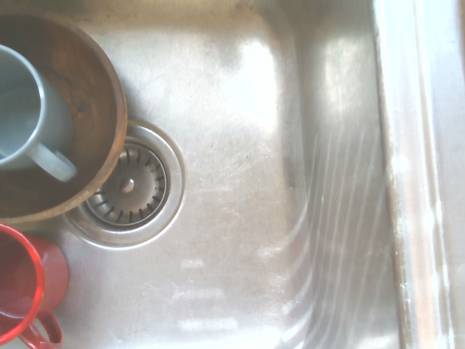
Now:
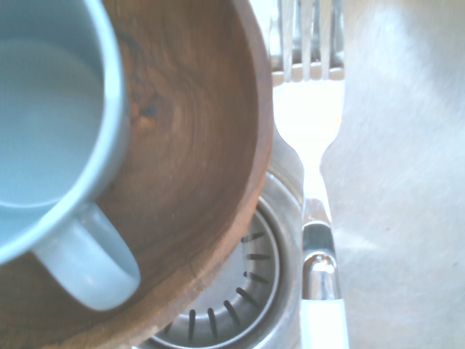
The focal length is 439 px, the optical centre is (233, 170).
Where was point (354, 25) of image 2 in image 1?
[179, 49]
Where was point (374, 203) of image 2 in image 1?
[203, 134]
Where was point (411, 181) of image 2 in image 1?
[219, 120]
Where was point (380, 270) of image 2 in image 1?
[211, 166]
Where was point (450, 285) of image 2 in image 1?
[247, 168]
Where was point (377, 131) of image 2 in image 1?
[198, 99]
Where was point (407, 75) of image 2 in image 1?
[209, 69]
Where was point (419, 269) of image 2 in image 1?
[230, 162]
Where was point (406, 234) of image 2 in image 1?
[221, 146]
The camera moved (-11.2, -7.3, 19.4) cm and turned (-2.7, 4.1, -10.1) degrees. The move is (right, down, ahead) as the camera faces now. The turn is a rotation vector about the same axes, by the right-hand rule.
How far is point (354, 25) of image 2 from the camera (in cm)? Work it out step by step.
Match in image 1: (179, 49)
Lens distortion: small
With the camera's turn undone = (179, 49) rotated by (2.7, -4.1, 10.1) degrees = (170, 15)
Parallax in x = 170 - 354 = -184 px
Pixels from centre = 170 - 233 = -63 px
Depth = (focal length × move right - pixels from centre × move ahead) / parallax = (439 × (-11.2) - (-63) × 19.4) / (-184) = (-4916.8 - (-1222.2)) / (-184) = -3694.6 / (-184) = 20.1 cm
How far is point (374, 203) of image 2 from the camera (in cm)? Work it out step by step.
Match in image 1: (203, 134)
Lens distortion: small
With the camera's turn undone = (203, 134) rotated by (2.7, -4.1, 10.1) degrees = (180, 105)
Parallax in x = 180 - 374 = -194 px
Pixels from centre = 180 - 233 = -53 px
Depth = (focal length × move right - pixels from centre × move ahead) / parallax = (439 × (-11.2) - (-53) × 19.4) / (-194) = (-4916.8 - (-1028.2)) / (-194) = -3888.6 / (-194) = 20.0 cm
